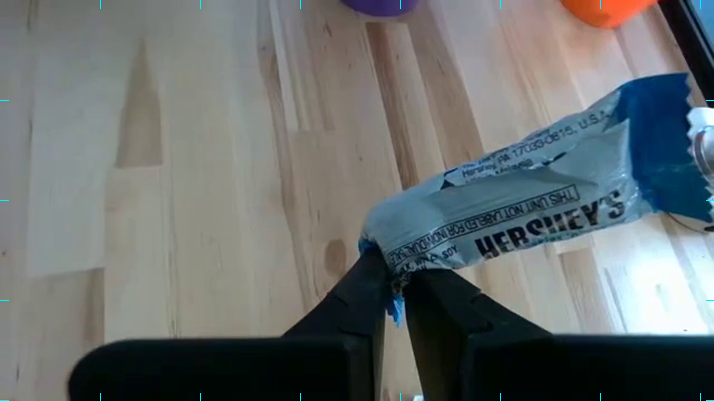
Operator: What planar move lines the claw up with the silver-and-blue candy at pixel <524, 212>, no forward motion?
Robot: 28mm to the right, then 22mm up
